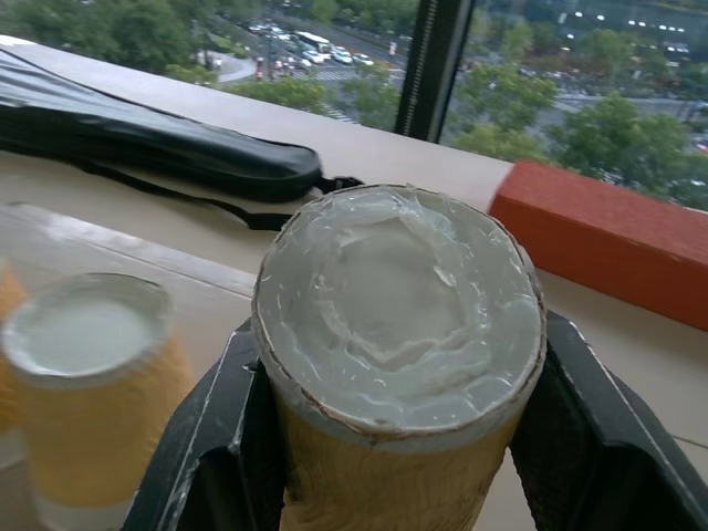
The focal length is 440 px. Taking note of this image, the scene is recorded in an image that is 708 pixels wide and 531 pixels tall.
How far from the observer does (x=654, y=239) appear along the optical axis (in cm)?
32.5

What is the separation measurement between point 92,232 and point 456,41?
0.717 metres

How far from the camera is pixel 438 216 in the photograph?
0.077 meters

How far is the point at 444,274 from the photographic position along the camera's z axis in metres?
0.070

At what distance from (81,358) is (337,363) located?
11.7cm

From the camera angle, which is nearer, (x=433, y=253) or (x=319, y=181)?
(x=433, y=253)

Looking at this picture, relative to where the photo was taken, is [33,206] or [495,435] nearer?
[495,435]

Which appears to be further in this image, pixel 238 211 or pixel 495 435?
pixel 238 211

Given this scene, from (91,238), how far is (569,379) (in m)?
0.343

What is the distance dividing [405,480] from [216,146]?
37.2 centimetres

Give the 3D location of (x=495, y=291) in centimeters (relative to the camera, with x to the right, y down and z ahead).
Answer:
(2.3, 0.4, 6.8)

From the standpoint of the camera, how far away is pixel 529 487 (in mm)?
73

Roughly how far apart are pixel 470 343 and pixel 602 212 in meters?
0.348

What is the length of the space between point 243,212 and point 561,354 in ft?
1.056

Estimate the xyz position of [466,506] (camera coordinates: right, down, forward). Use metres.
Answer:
(0.020, 0.040, 0.072)

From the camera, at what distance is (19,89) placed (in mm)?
465

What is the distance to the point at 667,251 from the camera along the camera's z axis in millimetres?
313

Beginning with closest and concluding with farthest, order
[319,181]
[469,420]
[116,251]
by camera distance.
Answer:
[469,420], [116,251], [319,181]

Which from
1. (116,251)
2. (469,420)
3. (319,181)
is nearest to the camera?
(469,420)

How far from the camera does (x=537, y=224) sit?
357mm

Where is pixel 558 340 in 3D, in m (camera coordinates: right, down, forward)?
(0.034, 0.012, 0.071)

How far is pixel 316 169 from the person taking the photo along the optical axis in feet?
1.334

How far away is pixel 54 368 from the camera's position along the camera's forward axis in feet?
0.442
